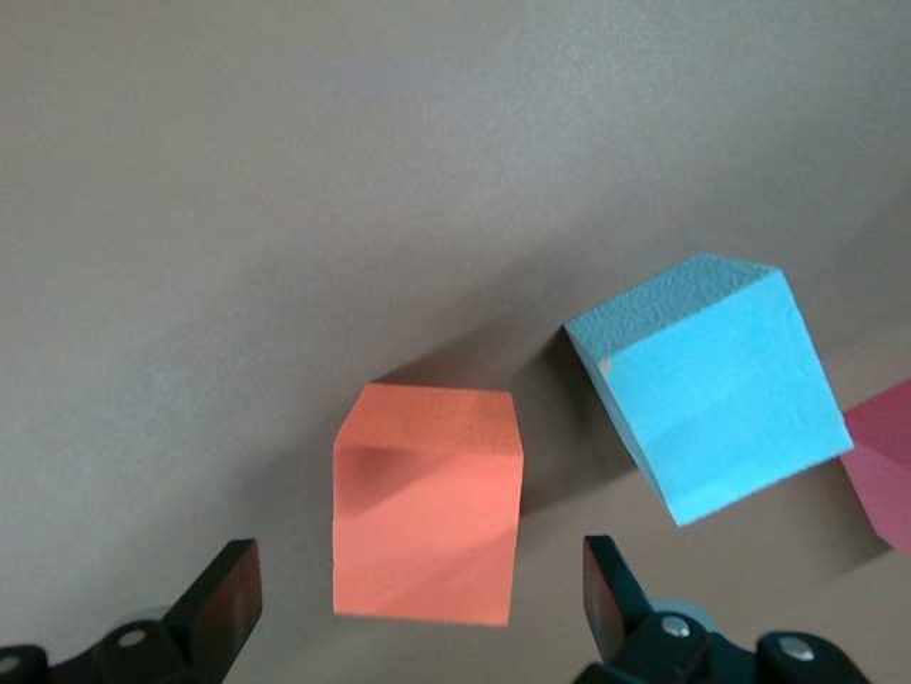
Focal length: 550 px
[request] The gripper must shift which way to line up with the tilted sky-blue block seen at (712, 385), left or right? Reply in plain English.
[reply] Looks like right.
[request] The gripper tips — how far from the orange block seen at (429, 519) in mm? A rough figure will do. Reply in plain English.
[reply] The gap is 10 millimetres.
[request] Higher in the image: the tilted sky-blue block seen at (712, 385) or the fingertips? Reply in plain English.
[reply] In the image, the tilted sky-blue block seen at (712, 385) appears higher than the fingertips.
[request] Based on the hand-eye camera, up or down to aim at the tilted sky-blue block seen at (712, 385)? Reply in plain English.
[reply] Go up.
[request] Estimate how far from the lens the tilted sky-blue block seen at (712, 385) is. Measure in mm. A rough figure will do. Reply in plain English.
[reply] The tilted sky-blue block seen at (712, 385) sits about 162 millimetres away.
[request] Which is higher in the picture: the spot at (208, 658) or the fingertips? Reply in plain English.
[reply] The fingertips are higher in the picture.
